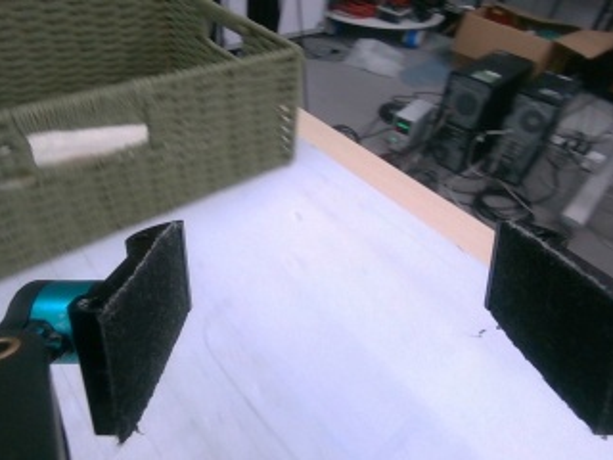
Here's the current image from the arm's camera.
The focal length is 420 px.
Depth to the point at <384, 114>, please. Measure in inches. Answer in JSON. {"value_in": 79.2}
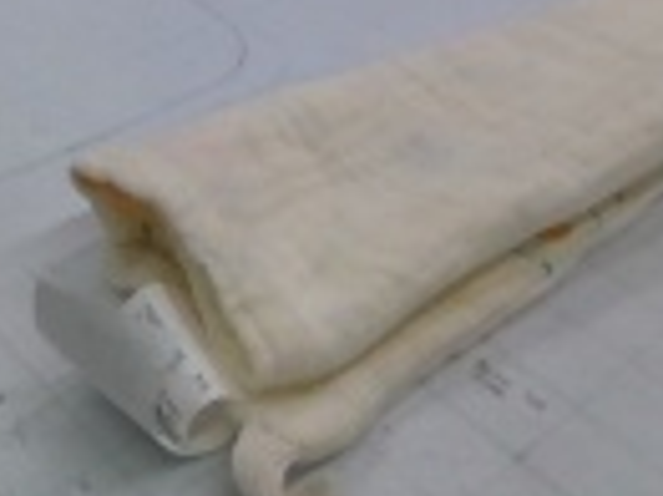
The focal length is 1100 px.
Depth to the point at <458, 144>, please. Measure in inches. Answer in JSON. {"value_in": 10.4}
